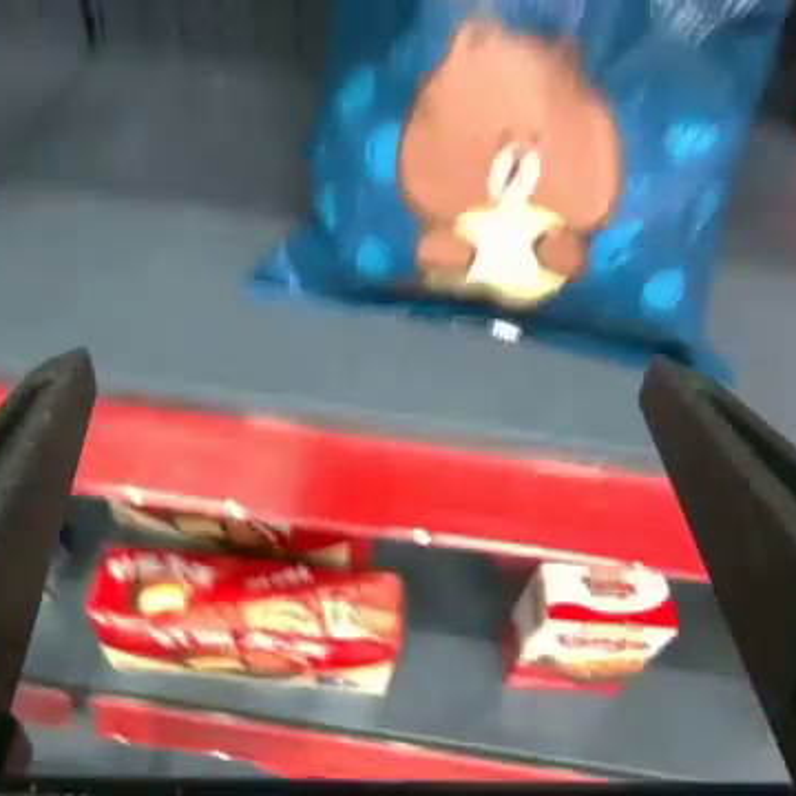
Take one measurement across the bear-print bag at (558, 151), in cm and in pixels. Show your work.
Actual size ≈ 16.3 cm
Opposite edges: (326, 108), (729, 183)
Size in the image = √((729 − 326)² + (183 − 108)²) = 410 px
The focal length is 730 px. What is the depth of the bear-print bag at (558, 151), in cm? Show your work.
Depth = focal length × actual size ÷ size in the image = 730 × 16.3 ÷ 410 = 29.0 cm
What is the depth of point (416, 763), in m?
0.621
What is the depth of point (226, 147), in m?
0.417
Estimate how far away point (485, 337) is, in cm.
33.0
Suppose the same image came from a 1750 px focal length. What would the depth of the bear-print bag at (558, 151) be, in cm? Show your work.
Depth = focal length × actual size ÷ size in the image = 1750 × 16.3 ÷ 410 = 69.6 cm
